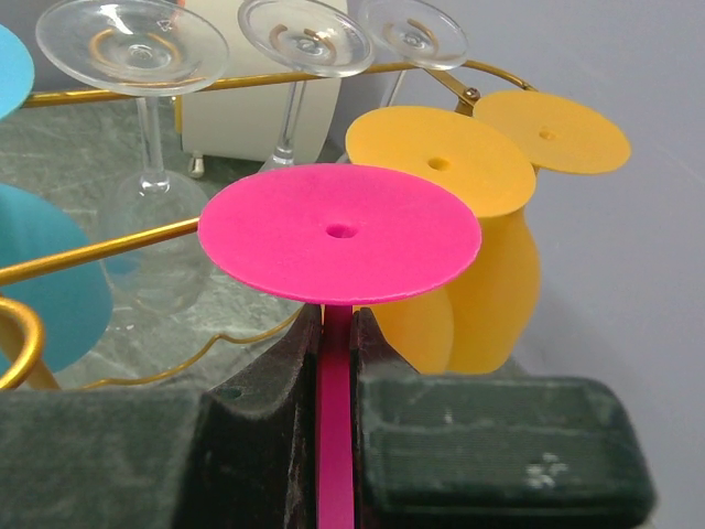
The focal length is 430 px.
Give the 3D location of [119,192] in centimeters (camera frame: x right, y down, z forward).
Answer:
(-13.2, -3.8, 23.5)

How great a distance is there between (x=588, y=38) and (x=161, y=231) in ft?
1.284

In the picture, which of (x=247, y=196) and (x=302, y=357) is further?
(x=247, y=196)

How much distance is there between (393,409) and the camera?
0.035m

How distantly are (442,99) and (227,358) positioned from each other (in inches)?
14.89

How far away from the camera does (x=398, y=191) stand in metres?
0.137

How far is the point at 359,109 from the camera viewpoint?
2.082 feet

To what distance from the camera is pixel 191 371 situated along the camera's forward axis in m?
0.431

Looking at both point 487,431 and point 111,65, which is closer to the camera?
point 487,431

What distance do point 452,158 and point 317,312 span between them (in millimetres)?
85

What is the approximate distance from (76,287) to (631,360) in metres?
0.476

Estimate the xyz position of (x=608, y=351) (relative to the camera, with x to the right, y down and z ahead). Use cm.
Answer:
(25.9, 9.3, 44.9)

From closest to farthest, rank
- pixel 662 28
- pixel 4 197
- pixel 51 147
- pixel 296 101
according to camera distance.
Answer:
pixel 4 197, pixel 296 101, pixel 662 28, pixel 51 147

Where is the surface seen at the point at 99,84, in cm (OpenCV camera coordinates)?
(-9.4, -6.4, 15.4)

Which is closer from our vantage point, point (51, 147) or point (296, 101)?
point (296, 101)

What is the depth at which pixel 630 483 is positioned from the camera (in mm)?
32

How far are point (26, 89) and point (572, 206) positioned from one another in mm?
432

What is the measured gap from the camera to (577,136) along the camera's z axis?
0.681 feet

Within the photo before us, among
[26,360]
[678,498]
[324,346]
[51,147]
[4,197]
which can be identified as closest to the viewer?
[26,360]

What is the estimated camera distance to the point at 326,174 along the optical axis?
5.64 inches

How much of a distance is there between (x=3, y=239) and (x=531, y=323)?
0.496 metres

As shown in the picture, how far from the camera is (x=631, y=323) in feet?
1.373

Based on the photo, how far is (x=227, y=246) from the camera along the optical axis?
0.107 meters
